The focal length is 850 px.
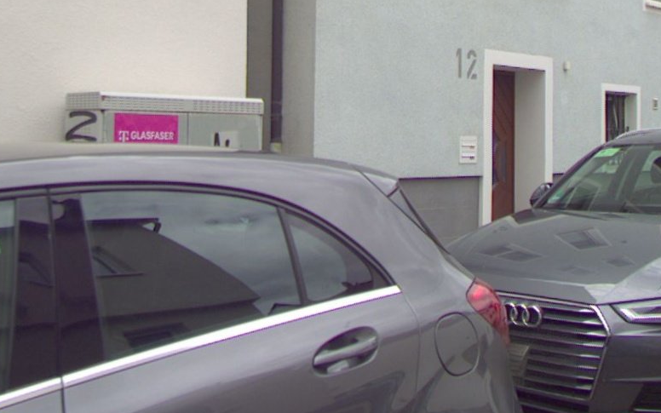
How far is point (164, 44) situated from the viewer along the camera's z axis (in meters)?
6.35

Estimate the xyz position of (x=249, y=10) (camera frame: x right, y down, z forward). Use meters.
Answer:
(-0.68, -1.56, 6.91)

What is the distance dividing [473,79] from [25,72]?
510cm

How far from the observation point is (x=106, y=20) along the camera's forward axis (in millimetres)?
5963

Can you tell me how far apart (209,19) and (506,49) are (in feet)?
13.5

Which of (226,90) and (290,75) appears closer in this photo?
(226,90)

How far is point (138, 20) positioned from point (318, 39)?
1.89 metres

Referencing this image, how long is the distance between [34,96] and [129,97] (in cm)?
70

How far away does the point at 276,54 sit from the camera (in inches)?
304

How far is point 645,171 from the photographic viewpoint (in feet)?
20.7

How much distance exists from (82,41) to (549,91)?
6.17m

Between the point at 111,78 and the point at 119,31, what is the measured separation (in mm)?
343

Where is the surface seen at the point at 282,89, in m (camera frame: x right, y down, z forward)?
(-0.45, -1.02, 7.68)

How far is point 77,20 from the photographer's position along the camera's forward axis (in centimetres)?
579

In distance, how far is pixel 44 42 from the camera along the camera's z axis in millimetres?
5630

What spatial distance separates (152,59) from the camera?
6263 mm

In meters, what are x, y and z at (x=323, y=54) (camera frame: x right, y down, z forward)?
(-0.07, -1.31, 7.52)

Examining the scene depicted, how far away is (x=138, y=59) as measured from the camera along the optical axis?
617 centimetres

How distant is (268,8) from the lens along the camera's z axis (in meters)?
7.91
